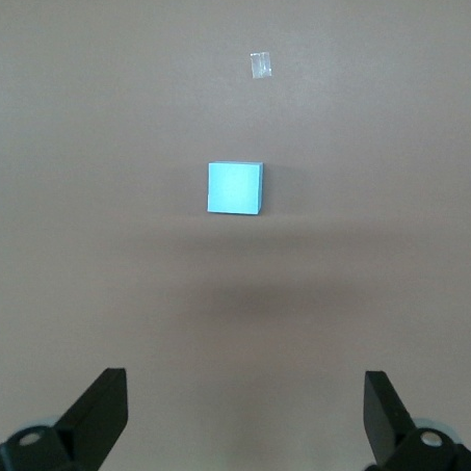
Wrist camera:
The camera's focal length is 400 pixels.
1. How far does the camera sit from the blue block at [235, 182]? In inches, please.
Roughly 19.3in.
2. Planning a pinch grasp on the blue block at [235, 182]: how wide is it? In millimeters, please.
Roughly 63mm.
